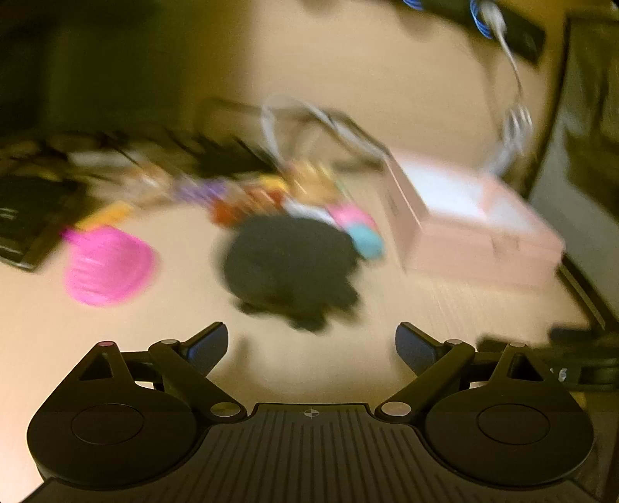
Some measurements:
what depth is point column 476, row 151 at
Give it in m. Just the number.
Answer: 0.403
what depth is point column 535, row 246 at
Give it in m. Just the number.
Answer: 0.224
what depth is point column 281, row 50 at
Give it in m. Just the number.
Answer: 0.327
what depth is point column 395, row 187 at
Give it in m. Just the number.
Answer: 0.317
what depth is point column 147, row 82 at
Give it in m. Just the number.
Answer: 0.337
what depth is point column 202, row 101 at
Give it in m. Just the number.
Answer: 0.366
